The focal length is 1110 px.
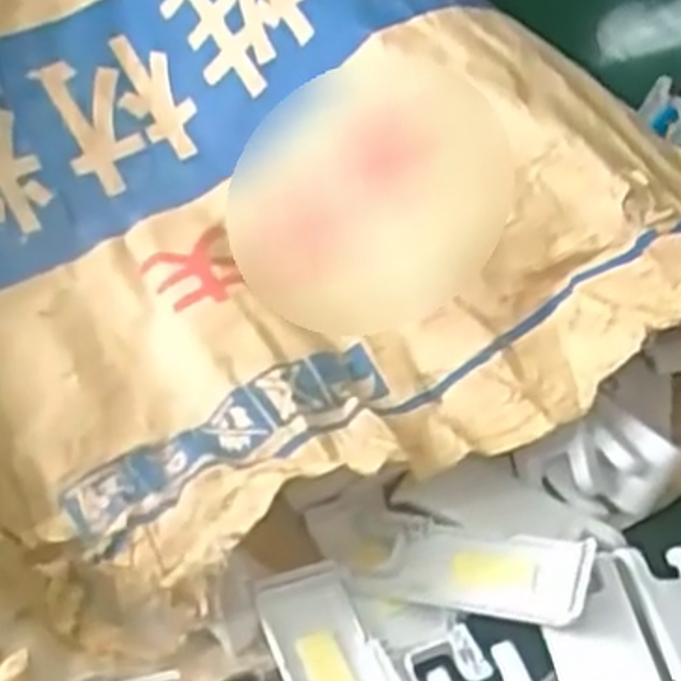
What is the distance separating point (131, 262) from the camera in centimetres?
59.0

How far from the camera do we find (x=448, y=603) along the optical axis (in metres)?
0.475

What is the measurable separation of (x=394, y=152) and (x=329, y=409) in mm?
138

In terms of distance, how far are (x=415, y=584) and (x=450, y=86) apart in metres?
0.237

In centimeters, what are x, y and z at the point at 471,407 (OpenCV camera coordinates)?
(6.1, 3.1, 51.7)

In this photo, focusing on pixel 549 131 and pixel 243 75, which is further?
pixel 243 75

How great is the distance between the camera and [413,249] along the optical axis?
23.47 inches

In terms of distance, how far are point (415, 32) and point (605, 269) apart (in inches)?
6.20

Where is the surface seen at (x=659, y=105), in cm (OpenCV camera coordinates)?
(22.9, -16.9, 79.1)

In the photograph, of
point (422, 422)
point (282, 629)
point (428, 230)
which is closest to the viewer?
point (282, 629)

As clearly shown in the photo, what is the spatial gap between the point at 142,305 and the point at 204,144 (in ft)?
0.366

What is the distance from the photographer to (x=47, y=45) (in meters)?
0.660

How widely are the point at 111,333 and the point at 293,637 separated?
0.611 ft

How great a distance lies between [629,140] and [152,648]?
1.040 feet

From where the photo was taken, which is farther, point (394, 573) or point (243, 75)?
point (243, 75)

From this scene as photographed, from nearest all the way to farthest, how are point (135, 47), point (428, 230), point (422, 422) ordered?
point (422, 422) → point (428, 230) → point (135, 47)

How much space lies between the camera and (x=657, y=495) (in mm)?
516

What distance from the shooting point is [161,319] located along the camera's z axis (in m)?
0.555

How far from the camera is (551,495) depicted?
1.710 feet

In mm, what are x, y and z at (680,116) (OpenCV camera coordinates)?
(242, -160, 786)

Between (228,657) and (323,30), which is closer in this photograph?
(228,657)

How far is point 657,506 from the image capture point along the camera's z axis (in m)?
0.523

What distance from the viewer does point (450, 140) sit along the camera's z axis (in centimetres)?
55.9
